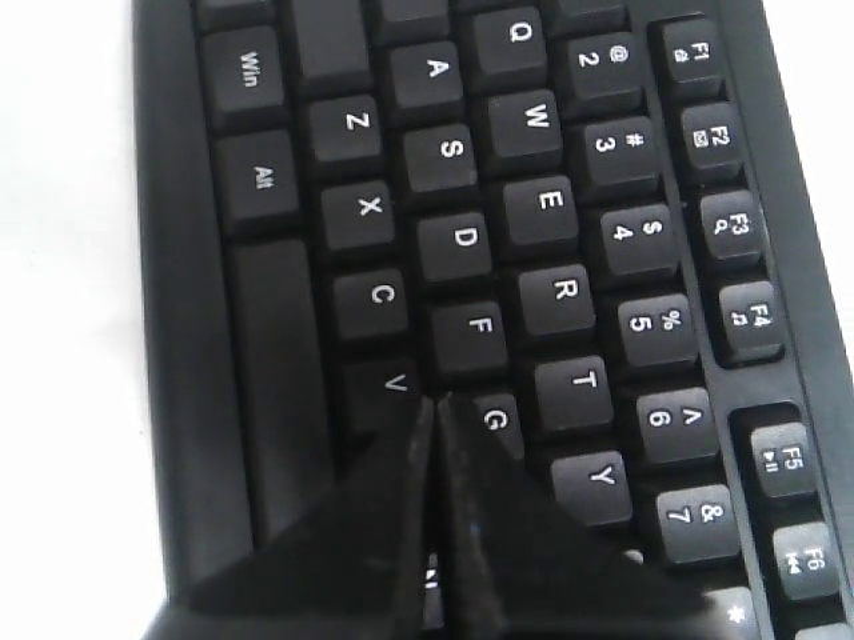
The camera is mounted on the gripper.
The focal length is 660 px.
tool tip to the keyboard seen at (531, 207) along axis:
3.4 cm
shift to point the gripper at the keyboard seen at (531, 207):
2.1 cm right, then 4.2 cm up
